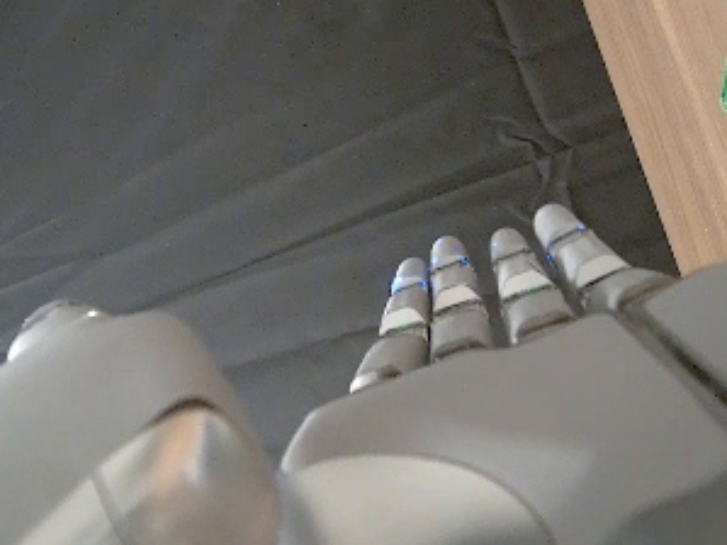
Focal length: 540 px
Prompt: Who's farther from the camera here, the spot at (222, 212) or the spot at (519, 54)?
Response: spot at (222, 212)

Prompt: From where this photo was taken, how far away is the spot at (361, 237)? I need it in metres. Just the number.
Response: 0.567

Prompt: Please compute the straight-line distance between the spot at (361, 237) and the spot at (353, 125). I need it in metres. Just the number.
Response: 0.119

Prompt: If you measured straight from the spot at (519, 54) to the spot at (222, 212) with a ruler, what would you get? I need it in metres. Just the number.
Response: 0.366

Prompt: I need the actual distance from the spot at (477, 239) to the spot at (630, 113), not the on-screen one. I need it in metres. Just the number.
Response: 0.172

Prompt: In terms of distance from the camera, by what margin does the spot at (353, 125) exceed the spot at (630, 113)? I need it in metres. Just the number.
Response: 0.116

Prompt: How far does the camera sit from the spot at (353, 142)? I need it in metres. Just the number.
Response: 0.587

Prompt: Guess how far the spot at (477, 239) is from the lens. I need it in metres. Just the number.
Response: 0.527

